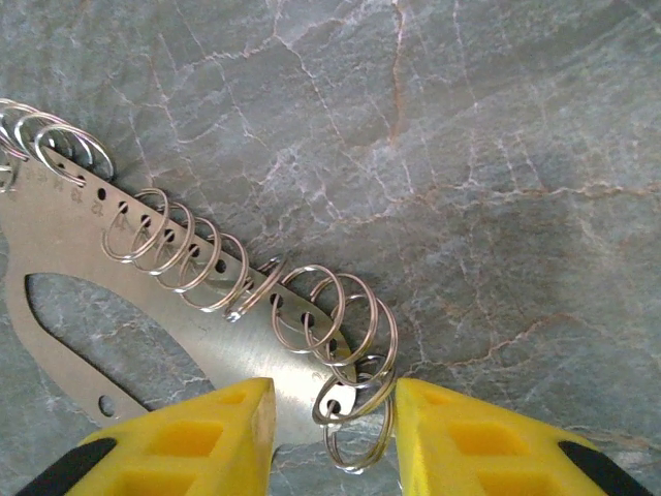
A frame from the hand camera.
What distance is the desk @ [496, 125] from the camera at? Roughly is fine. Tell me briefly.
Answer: Along the camera's viewing axis, the desk @ [496, 125] is 0.09 m out.
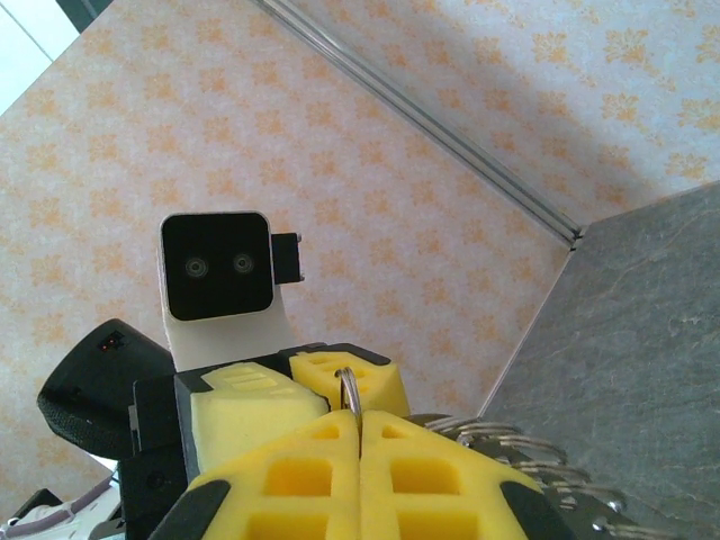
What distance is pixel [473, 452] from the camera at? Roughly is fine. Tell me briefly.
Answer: Along the camera's viewing axis, pixel [473, 452] is 0.07 m out.
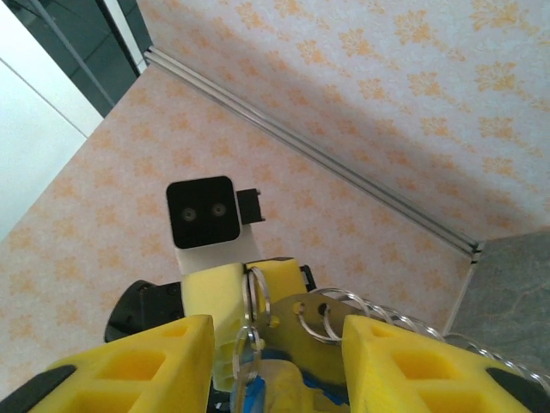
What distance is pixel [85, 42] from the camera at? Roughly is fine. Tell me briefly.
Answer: Along the camera's viewing axis, pixel [85, 42] is 2.46 m out.
